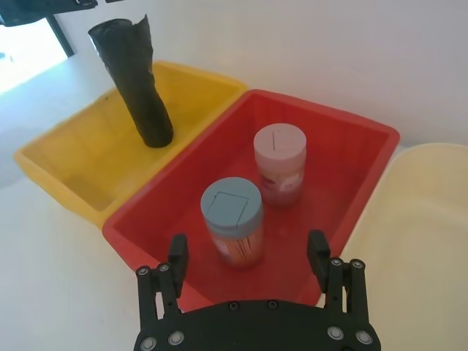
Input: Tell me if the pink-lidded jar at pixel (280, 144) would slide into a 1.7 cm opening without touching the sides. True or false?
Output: false
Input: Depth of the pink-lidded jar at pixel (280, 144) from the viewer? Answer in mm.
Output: 271 mm
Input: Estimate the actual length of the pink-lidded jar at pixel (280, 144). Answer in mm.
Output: 87 mm
